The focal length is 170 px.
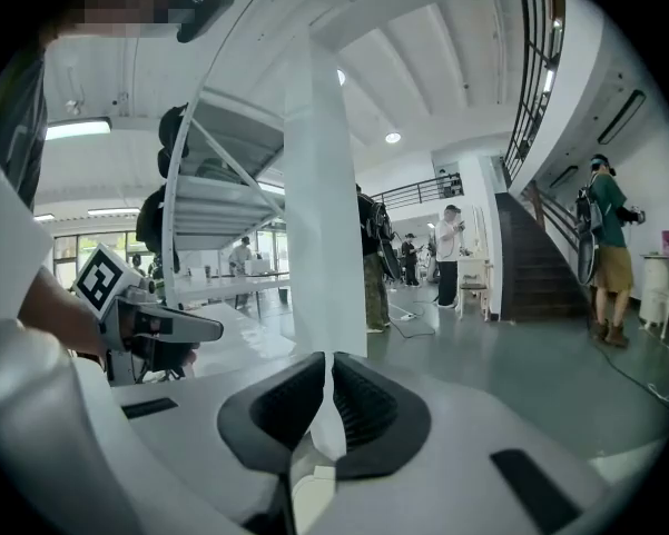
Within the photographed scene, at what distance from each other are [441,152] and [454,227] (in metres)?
5.35

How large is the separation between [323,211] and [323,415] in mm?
903

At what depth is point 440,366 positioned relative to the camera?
1.04 meters

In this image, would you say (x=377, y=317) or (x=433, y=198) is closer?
(x=377, y=317)

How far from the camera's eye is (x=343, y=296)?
2.093 feet

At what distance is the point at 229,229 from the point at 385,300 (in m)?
1.77

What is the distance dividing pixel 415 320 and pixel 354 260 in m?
1.86

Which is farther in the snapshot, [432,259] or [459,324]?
[432,259]

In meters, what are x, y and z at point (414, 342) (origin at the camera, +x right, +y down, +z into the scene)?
(0.796, 0.738, 1.497)

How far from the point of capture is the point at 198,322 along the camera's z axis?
0.540 ft

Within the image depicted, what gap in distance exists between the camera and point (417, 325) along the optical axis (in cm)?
190.6

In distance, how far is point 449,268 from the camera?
244.3cm

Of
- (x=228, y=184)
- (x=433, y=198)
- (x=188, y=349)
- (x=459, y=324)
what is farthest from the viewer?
(x=433, y=198)

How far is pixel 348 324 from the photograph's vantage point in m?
0.66

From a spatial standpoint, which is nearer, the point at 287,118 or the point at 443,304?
the point at 287,118

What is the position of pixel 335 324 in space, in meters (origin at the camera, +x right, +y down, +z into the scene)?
(0.005, 0.210, 0.600)

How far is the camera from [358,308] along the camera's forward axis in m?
0.72

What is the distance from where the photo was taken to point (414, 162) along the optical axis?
5742 mm

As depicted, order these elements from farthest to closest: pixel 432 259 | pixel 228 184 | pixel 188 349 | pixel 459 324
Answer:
1. pixel 432 259
2. pixel 459 324
3. pixel 228 184
4. pixel 188 349

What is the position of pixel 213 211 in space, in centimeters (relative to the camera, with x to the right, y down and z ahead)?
(-69.1, -31.8, 79.7)

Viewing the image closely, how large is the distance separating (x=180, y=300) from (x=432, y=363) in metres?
1.57

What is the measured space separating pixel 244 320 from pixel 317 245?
122.3 cm

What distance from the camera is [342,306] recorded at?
0.63 m
